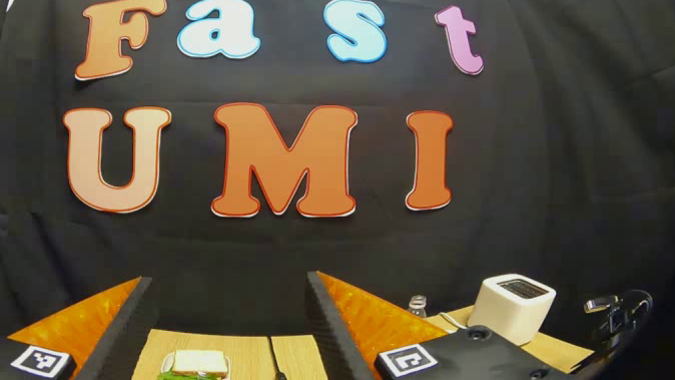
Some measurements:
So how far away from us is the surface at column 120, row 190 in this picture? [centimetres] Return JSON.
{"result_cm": 63.1}
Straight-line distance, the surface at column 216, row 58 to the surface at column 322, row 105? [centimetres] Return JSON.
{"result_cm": 31.2}
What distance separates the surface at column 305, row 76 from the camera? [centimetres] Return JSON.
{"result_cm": 76.5}
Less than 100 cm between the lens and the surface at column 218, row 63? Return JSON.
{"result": true}
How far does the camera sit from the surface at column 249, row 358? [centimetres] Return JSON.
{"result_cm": 63.1}
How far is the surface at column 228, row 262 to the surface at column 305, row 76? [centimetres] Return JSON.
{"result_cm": 56.0}
